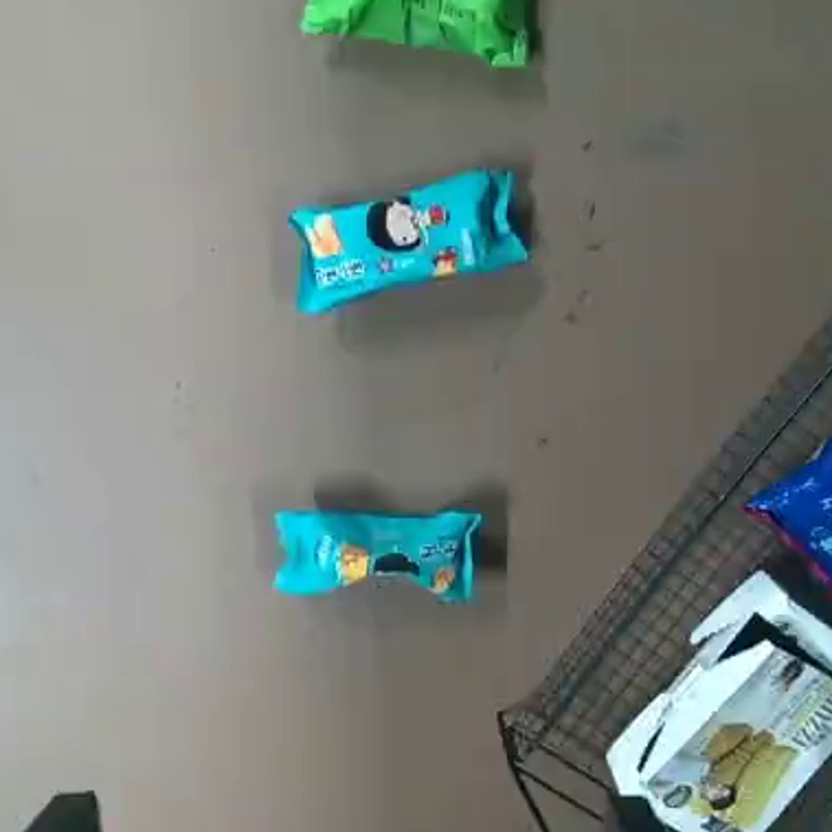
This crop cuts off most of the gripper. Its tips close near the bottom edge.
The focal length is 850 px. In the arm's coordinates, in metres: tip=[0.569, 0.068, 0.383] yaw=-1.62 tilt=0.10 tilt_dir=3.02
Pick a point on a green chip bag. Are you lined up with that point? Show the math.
Green chip bag: pixel (462, 12)
Going straight down, the gripper lands at: (396, 462)
Offset right in the image ≈ 0.037 m
Offset up in the image ≈ 0.241 m
Image right, in the arm's axes = (cos(yaw), sin(yaw)) = (cos(-1.62), sin(-1.62)) = (-0.049, -0.999)
Image up, in the arm's axes = (-sin(yaw), cos(yaw)) = (0.999, -0.049)
Move = offset right × image right + offset up × image up = 0.037 × (-0.049, -0.999) + 0.241 × (0.999, -0.049) = (0.239, -0.049) m
New position = tip + move = (0.569, 0.068) + (0.239, -0.049) = (0.808, 0.019) m
Length of the move = √(0.239² + (-0.049)²) = 0.244 m
Lined up (within 0.02 m)? 0.244 ≥ 0.02, so no
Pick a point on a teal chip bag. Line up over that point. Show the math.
Teal chip bag: pixel (336, 549)
Going straight down, the gripper lands at: (396, 462)
Offset right in the image ≈ -0.034 m
Offset up in the image ≈ -0.044 m
Image right, in the arm's axes = (cos(yaw), sin(yaw)) = (cos(-1.62), sin(-1.62)) = (-0.049, -0.999)
Image up, in the arm's axes = (-sin(yaw), cos(yaw)) = (0.999, -0.049)
Move = offset right × image right + offset up × image up = -0.034 × (-0.049, -0.999) + (-0.044) × (0.999, -0.049) = (-0.042, 0.036) m
New position = tip + move = (0.569, 0.068) + (-0.042, 0.036) = (0.527, 0.104) m
Length of the move = √((-0.042)² + 0.036²) = 0.055 m
Lined up to begin with (within 0.02 m)? 0.055 ≥ 0.02, so no
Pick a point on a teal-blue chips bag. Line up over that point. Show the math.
Teal-blue chips bag: pixel (448, 227)
Going straight down, the gripper lands at: (396, 462)
Offset right in the image ≈ 0.030 m
Offset up in the image ≈ 0.135 m
Image right, in the arm's axes = (cos(yaw), sin(yaw)) = (cos(-1.62), sin(-1.62)) = (-0.049, -0.999)
Image up, in the arm's axes = (-sin(yaw), cos(yaw)) = (0.999, -0.049)
Move = offset right × image right + offset up × image up = 0.030 × (-0.049, -0.999) + 0.135 × (0.999, -0.049) = (0.133, -0.037) m
New position = tip + move = (0.569, 0.068) + (0.133, -0.037) = (0.702, 0.031) m
Length of the move = √(0.133² + (-0.037)²) = 0.138 m
Lined up to begin with (within 0.02 m)? 0.138 ≥ 0.02, so no
